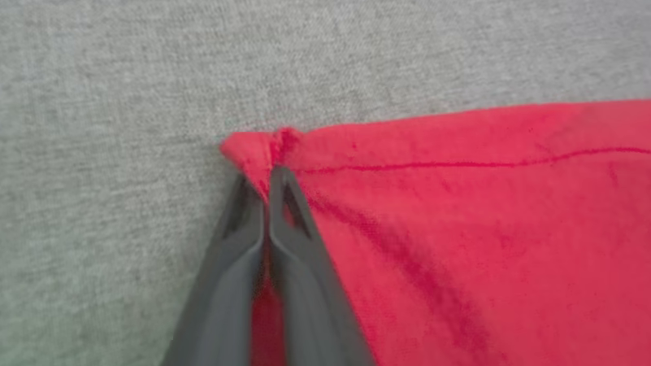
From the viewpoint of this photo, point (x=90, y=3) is 9.0 cm away.
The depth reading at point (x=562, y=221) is 11.6 cm.
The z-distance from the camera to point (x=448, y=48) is 11.5 cm.
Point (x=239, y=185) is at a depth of 8.7 cm.
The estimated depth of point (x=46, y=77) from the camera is 8.3 cm.
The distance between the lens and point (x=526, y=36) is 12.5 cm.
